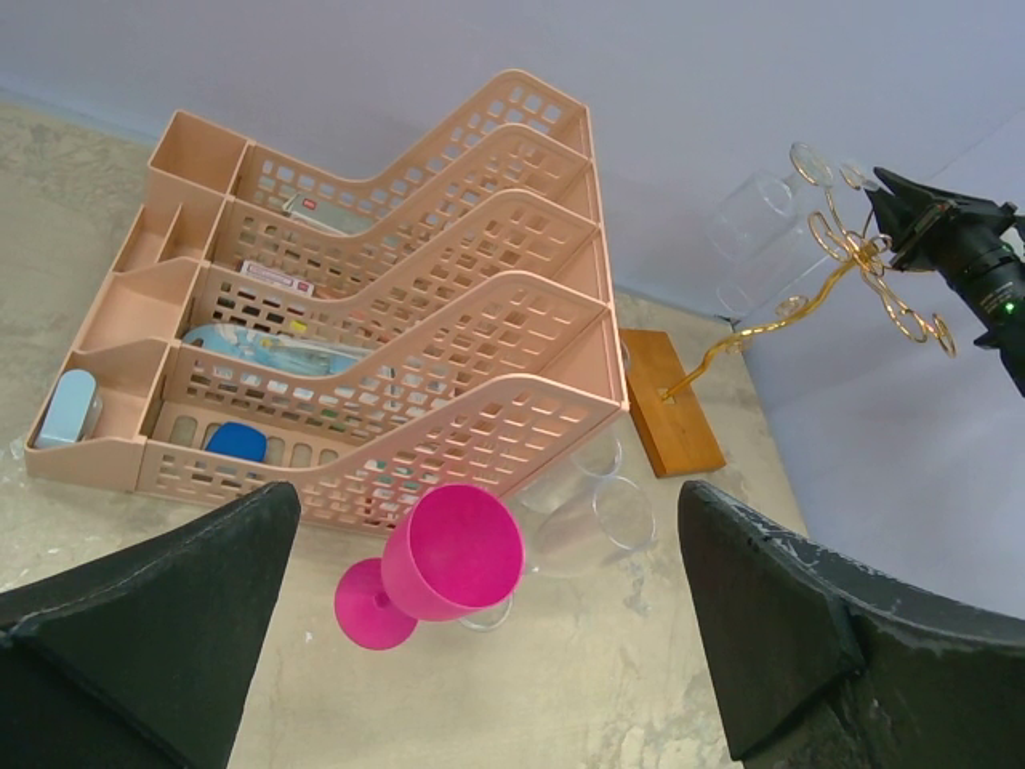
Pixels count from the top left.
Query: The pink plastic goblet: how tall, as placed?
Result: approx. 16.6cm
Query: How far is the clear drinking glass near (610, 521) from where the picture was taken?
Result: approx. 45.0cm
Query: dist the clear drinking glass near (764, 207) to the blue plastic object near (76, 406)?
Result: approx. 83.7cm
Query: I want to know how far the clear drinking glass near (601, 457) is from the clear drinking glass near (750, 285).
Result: approx. 65.3cm
